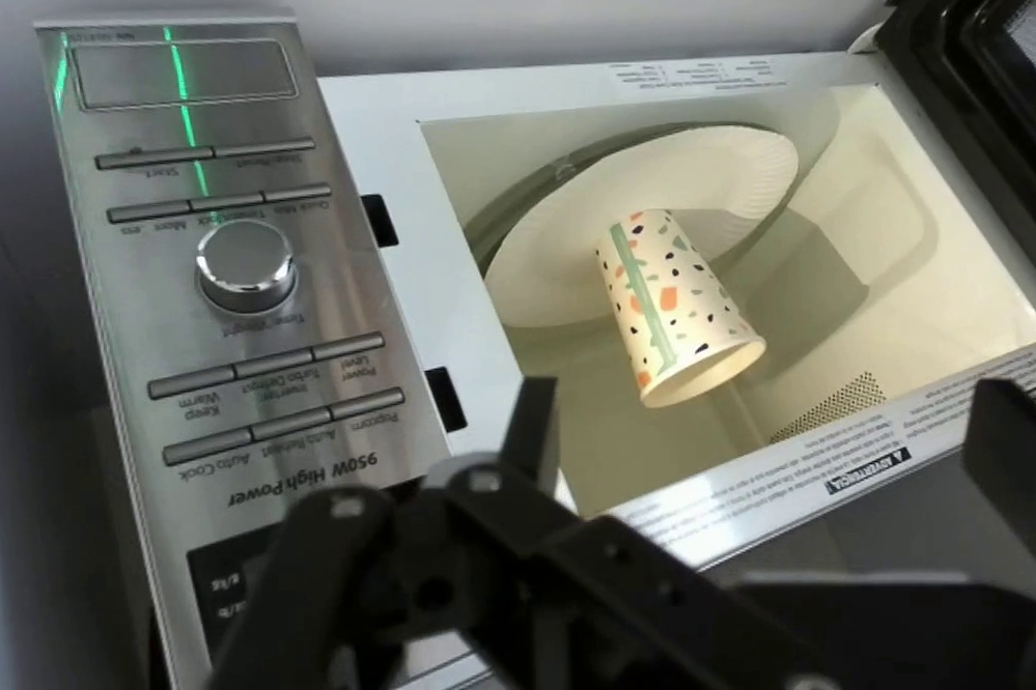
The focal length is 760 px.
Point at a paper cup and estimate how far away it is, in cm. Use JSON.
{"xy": [674, 296], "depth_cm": 47.3}
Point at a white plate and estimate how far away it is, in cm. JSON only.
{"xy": [550, 243], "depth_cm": 48.4}
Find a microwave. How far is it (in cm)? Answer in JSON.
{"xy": [242, 265], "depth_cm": 24.0}
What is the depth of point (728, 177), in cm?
49.9
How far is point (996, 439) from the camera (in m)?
0.150
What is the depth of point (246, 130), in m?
0.275
